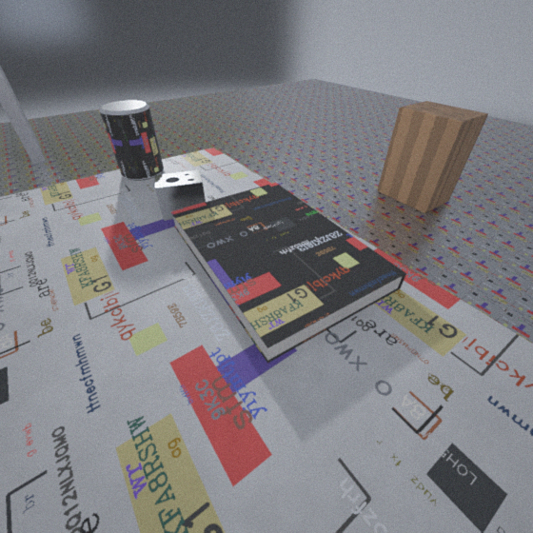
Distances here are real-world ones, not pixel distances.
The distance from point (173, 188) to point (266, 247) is 160 mm.
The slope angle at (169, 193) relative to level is 90 deg.
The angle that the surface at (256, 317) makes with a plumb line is 90 deg.
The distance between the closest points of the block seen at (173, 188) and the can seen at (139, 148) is 102 mm.
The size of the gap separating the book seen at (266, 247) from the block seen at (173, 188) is 7 mm.
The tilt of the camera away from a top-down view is 49 deg.
